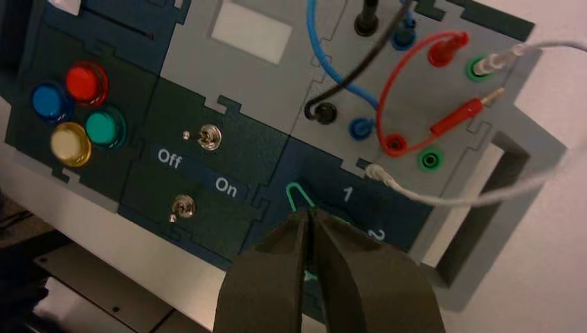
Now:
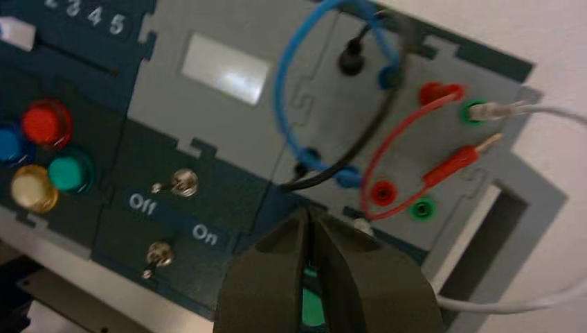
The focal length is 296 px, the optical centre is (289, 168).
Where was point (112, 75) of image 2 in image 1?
[148, 38]
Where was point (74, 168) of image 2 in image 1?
[108, 124]
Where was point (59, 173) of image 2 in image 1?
[94, 128]
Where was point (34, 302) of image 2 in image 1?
[50, 279]
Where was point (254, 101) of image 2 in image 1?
[276, 61]
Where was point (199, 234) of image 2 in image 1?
[221, 187]
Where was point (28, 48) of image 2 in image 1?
[75, 13]
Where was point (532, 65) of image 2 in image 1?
[533, 24]
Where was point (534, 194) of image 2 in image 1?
[535, 145]
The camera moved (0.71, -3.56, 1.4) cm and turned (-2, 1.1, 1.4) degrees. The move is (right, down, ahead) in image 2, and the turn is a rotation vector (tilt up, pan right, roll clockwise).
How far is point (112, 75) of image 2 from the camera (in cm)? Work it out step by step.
Same point in image 1: (148, 38)
Lens distortion: small
Without the rotation = (148, 38) rotated by (2, -1.1, -1.4) degrees = (135, 28)
Disparity in y = 28 - 75 = -47 px
Pixels from centre = 28 - 168 = -140 px
Depth = (focal length * move down - pixels from centre * move ahead) / disparity = (296 * (-3.56) - (-140) * 1.4) / (-47) = (-1053.76 - (-196)) / (-47) = -857.76 / (-47) = 18.3 cm
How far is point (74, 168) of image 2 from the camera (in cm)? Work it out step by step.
Same point in image 1: (108, 124)
Lens distortion: small
Without the rotation = (108, 124) rotated by (2, -1.1, -1.4) degrees = (98, 117)
Disparity in y = 117 - 168 = -51 px
Pixels from centre = 117 - 168 = -51 px
Depth = (focal length * move down - pixels from centre * move ahead) / disparity = (296 * (-3.56) - (-51) * 1.4) / (-51) = (-1053.76 - (-71.4)) / (-51) = -982.36 / (-51) = 19.3 cm
